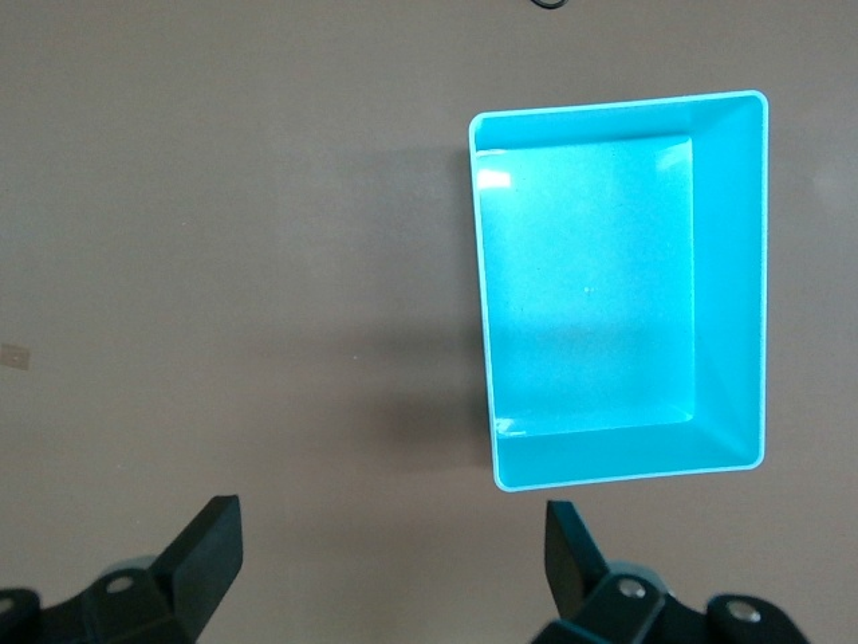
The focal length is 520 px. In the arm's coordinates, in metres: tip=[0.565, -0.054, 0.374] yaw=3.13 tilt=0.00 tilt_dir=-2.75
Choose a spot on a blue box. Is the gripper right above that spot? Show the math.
Blue box: at (621, 211)
Going straight down, the gripper lands at: (416, 340)
Error right in the image ≈ 0.209 m
Error up in the image ≈ 0.128 m
Image right, in the arm's axes = (cos(yaw), sin(yaw)) = (cos(3.13), sin(3.13)) = (-1.000, 0.012)
Image up, in the arm's axes = (-sin(yaw), cos(yaw)) = (-0.012, -1.000)
Move = error right · image right + error up · image up = 0.209 · (-1.000, 0.012) + 0.128 · (-0.012, -1.000) = (-0.211, -0.125) m
Goal = tip + move = (0.565, -0.054) + (-0.211, -0.125) = (0.354, -0.179) m
Length of the move = √((-0.211)² + (-0.125)²) = 0.245 m
Lined up (within 0.02 m)? 0.245 ≥ 0.02, so no
